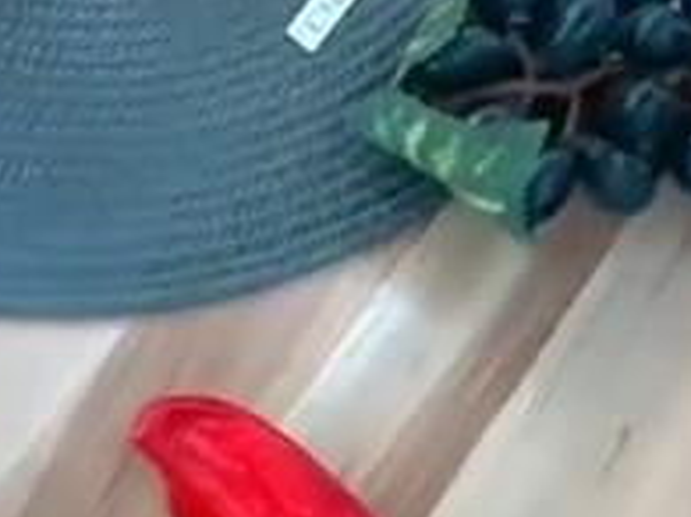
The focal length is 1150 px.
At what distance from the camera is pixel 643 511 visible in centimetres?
30.2

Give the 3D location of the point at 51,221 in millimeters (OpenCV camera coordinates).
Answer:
(-72, -9, 279)

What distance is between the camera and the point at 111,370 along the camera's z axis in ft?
0.903

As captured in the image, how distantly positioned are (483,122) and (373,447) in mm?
85

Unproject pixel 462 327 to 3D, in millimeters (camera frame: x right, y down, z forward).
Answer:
(30, 18, 300)

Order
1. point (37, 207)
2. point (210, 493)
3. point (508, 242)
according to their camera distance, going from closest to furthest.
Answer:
point (210, 493)
point (37, 207)
point (508, 242)

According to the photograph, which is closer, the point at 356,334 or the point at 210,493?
the point at 210,493

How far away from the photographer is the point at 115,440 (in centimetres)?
27.2

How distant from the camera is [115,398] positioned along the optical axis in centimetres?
27.4

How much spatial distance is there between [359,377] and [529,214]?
0.060 meters

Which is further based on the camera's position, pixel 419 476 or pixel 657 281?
pixel 657 281

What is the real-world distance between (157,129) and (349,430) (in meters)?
0.090

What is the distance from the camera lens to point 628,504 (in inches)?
11.87

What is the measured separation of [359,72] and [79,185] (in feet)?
0.264

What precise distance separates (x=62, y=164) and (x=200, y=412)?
7.4 cm

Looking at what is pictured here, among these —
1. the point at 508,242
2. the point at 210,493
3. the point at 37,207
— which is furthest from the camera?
the point at 508,242

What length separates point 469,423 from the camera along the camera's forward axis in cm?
29.5

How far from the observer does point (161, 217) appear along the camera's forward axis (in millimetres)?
286

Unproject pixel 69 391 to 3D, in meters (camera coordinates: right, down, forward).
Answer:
(-0.066, 0.032, 0.272)

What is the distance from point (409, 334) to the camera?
0.296 m

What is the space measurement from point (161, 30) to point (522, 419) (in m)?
0.138

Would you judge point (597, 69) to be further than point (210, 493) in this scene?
Yes

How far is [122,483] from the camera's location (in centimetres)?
27.0
